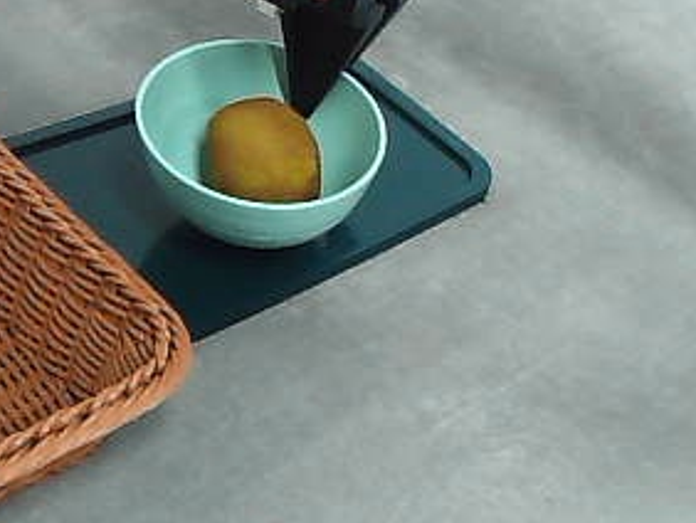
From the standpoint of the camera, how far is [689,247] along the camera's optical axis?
0.652m

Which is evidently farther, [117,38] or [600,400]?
[117,38]

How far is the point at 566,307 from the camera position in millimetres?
594

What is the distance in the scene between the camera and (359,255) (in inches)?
23.35

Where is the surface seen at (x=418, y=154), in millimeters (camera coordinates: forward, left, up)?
(668, -42, 63)

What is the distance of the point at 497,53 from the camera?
30.43 inches

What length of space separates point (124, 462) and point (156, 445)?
1.6 cm

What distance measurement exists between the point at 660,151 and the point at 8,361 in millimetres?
430

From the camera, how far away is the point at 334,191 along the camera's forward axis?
601mm

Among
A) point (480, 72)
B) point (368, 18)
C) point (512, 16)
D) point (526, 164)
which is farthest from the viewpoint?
point (512, 16)

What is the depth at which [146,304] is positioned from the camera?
452mm

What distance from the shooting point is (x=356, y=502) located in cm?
47.8

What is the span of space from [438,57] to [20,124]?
27.4 centimetres

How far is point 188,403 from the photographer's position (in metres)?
0.504

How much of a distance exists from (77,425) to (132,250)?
170mm

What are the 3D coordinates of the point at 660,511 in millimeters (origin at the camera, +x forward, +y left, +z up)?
(501, -144, -115)

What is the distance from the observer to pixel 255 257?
57.7 centimetres

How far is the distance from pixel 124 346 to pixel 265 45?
0.675 feet

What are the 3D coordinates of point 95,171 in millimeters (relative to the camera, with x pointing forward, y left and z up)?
(605, 132, 46)

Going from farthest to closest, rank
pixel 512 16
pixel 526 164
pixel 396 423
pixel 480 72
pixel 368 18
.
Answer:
pixel 512 16
pixel 480 72
pixel 526 164
pixel 368 18
pixel 396 423

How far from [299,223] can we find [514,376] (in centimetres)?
13.0

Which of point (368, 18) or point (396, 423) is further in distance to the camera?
point (368, 18)

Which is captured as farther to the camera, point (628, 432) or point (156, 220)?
point (156, 220)
